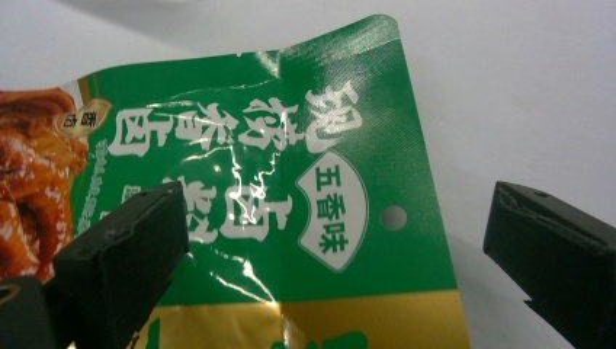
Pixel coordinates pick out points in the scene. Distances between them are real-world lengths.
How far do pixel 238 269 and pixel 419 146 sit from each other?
73mm

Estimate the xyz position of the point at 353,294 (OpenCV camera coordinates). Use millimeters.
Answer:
(14, 36, 93)

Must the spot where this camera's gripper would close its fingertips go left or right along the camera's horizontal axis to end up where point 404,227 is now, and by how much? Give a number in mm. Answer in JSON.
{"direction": "right", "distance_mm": 21}

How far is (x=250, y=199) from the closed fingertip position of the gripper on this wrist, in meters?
0.03

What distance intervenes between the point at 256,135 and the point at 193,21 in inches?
4.31

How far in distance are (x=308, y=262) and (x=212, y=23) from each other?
15.2 cm

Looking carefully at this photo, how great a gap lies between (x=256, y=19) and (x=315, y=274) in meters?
0.15

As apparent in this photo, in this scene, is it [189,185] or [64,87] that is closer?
[189,185]

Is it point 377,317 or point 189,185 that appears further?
point 189,185

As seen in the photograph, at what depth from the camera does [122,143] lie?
0.415 feet

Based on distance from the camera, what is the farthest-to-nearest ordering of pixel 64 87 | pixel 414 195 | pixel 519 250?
pixel 64 87, pixel 414 195, pixel 519 250

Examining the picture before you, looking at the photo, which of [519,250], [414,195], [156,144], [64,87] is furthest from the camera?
[64,87]

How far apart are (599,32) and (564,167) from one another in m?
0.08

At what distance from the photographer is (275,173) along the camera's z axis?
4.61 inches

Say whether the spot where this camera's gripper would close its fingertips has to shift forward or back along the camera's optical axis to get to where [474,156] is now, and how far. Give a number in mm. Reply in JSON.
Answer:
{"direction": "forward", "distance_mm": 19}

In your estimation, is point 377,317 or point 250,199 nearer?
point 377,317

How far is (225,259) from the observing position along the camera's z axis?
0.11 m

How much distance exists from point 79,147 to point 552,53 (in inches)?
8.59

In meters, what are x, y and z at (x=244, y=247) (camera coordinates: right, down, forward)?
(-0.021, 0.025, 0.108)

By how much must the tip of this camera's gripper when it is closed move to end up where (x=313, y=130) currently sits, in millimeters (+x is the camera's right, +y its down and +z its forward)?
(-7, -23, 8)

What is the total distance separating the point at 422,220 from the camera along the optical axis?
0.312ft

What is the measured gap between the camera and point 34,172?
0.412ft

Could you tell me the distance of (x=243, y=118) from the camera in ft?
0.41

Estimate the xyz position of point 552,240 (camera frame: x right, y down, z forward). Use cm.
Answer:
(5.2, 1.4, 6.7)

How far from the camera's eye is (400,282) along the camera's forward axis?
3.54 inches

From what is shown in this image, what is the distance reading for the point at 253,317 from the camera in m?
0.10

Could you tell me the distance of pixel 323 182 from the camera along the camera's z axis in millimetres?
111
